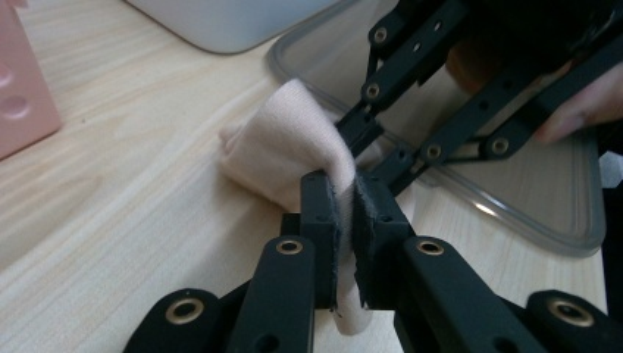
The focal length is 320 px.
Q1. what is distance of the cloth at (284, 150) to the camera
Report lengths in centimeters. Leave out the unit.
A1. 10.0

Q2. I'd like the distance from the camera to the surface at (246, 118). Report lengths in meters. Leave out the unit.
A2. 0.179

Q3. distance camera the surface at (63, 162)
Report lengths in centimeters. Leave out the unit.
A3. 13.6

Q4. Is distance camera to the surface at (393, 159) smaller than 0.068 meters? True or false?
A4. false

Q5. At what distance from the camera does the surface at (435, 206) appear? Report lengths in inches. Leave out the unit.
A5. 7.0

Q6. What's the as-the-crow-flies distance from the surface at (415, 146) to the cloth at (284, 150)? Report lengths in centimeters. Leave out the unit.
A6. 12.3

